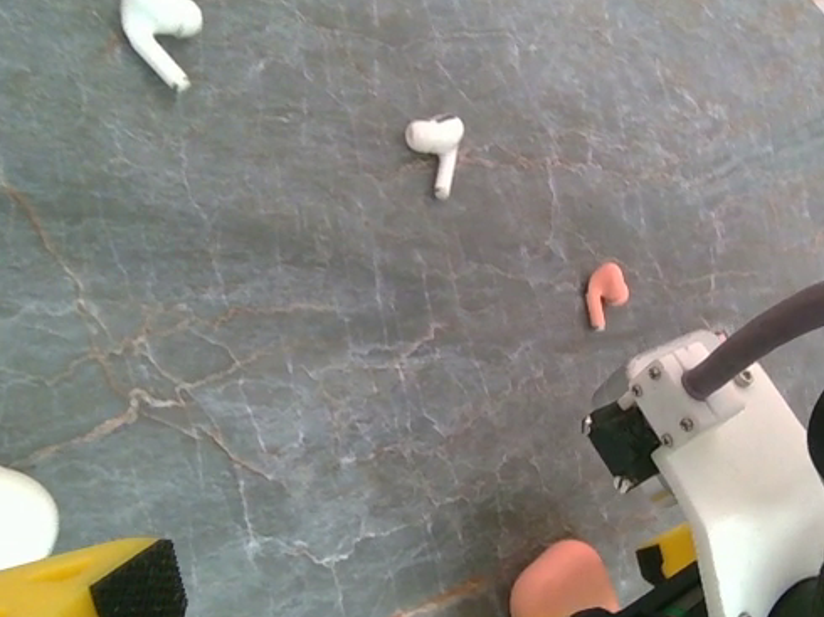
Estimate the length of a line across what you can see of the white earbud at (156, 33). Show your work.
Real size ≈ 2.3 cm
Endpoints: (138, 52), (189, 1)
Size in the image = √((189 - 138)² + (52 - 1)²) = 72 px
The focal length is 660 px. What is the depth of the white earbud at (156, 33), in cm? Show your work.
Depth = focal length · real size / size in the image = 660 · 2.3 / 72 = 21.1 cm
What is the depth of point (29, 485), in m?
0.153
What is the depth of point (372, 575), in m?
0.217
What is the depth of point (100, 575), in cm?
7.9
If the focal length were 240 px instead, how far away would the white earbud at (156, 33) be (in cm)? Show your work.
Depth = focal length · real size / size in the image = 240 · 2.3 / 72 = 7.7 cm
